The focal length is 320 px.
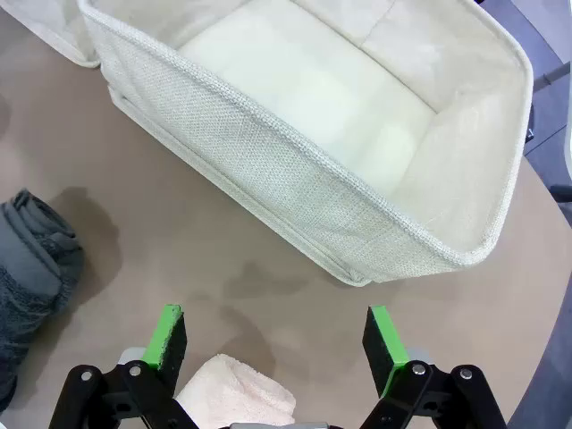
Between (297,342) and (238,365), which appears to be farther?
(297,342)

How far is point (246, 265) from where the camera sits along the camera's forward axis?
9.52 inches

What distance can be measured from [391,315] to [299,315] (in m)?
0.082

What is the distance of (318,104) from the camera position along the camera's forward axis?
0.868 ft

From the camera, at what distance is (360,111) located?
272 mm

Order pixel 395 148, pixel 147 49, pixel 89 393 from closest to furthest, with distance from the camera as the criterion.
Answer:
pixel 89 393
pixel 147 49
pixel 395 148

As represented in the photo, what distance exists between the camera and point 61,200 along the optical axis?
21.6 cm

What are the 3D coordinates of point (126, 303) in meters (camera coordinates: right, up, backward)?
(-0.121, -0.062, -0.220)

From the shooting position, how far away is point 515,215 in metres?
0.307

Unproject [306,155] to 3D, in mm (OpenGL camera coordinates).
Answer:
(8, 27, -130)

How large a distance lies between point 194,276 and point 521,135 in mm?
244

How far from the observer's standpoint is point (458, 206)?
17.7 centimetres

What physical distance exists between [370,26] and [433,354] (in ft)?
1.042

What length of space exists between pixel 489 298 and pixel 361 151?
8.05 inches

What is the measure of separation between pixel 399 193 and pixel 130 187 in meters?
0.217

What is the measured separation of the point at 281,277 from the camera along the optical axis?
246 mm

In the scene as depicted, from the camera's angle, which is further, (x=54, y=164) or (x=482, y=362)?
(x=482, y=362)

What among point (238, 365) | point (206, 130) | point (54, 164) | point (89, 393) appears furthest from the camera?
point (54, 164)

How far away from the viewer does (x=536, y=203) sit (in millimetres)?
319

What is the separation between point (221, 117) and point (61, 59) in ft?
0.739

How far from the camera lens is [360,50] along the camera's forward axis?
0.284 meters

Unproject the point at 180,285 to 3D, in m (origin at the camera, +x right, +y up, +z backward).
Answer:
(-0.079, -0.048, -0.230)

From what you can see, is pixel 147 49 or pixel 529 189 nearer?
pixel 147 49
